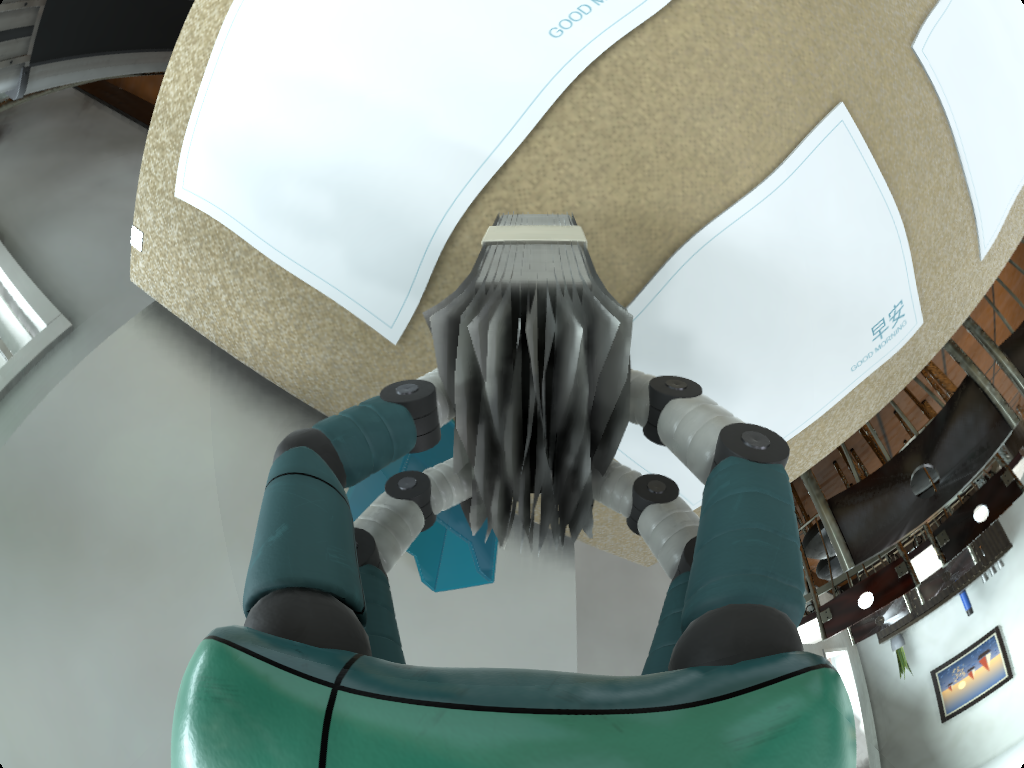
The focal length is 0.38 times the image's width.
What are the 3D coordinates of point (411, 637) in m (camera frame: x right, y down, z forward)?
(-0.092, 0.233, 0.292)

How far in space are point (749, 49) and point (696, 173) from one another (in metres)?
0.103

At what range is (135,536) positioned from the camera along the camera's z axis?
184 mm

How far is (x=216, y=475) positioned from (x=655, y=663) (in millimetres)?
365

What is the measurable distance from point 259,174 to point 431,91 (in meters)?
0.143

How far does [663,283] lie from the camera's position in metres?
0.253

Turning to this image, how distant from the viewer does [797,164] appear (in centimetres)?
18.4

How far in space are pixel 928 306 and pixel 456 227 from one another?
1.550 ft

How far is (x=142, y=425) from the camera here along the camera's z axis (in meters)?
0.239

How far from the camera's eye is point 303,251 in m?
0.251

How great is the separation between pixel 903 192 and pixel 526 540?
0.557 meters

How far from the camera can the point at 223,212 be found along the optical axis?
0.228 metres

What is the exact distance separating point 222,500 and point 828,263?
54.7 cm

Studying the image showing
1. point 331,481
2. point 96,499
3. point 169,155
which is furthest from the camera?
point 169,155

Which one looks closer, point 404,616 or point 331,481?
point 331,481

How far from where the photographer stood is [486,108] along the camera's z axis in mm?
190

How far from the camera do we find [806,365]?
0.922 feet

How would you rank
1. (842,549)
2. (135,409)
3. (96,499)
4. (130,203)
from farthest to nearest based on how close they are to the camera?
(130,203), (842,549), (135,409), (96,499)

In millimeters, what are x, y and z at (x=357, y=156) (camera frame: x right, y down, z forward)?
(-102, -150, 209)

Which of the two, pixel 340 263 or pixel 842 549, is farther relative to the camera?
pixel 842 549

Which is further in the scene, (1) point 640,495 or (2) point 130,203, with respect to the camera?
(2) point 130,203

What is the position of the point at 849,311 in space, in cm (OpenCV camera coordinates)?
(29.9, -6.4, 24.4)

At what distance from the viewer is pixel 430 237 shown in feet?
0.801
